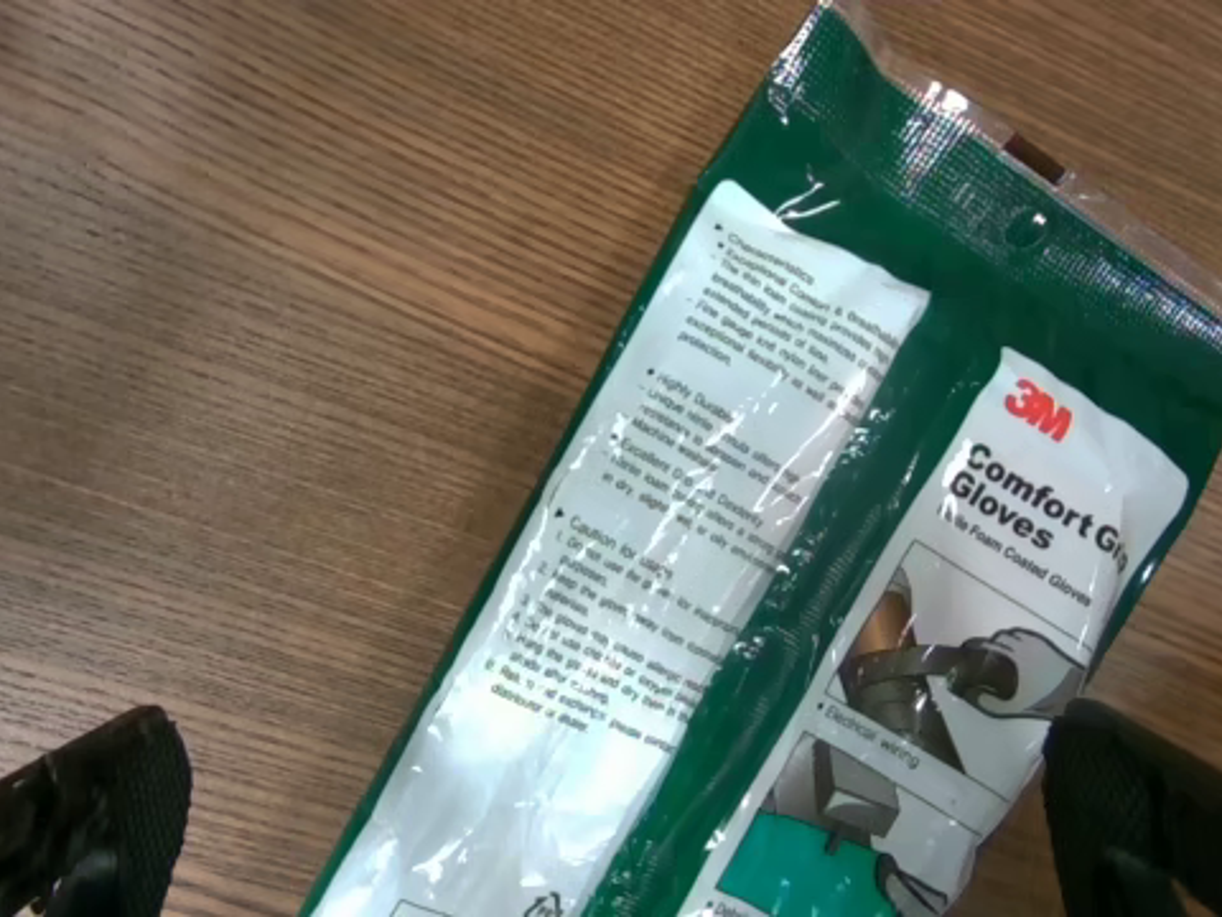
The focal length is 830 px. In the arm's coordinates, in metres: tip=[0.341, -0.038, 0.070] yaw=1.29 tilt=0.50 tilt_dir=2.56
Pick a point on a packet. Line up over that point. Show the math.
Packet: at (866, 495)
Spot straight below the gripper: (556, 636)
Offset right in the image ≈ 0.066 m
Offset up in the image ≈ 0.028 m
Image right, in the arm's axes = (cos(yaw), sin(yaw)) = (cos(1.29), sin(1.29)) = (0.277, 0.961)
Image up, in the arm's axes = (-sin(yaw), cos(yaw)) = (-0.961, 0.277)
Move = offset right × image right + offset up × image up = 0.066 × (0.277, 0.961) + 0.028 × (-0.961, 0.277) = (-0.009, 0.071) m
Target = tip + move = (0.341, -0.038) + (-0.009, 0.071) = (0.332, 0.033) m
Distance to move = √((-0.009)² + 0.071²) = 0.072 m
Lined up before the move (within 0.02 m)? 0.072 ≥ 0.02, so no
